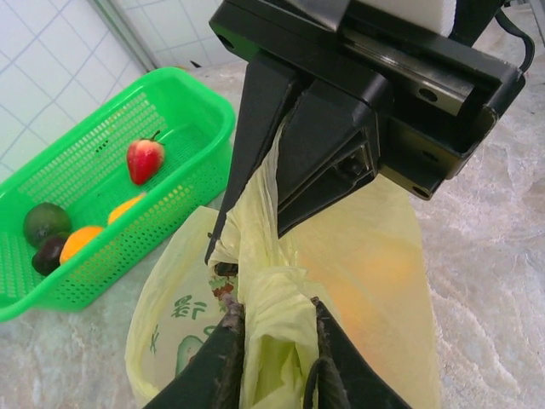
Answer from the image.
The strawberry is roughly 0.05 m across.
In the real scene, the green basket seen at x=203, y=107 and the strawberry seen at x=146, y=160 are separated by 0.12 m, point to point.
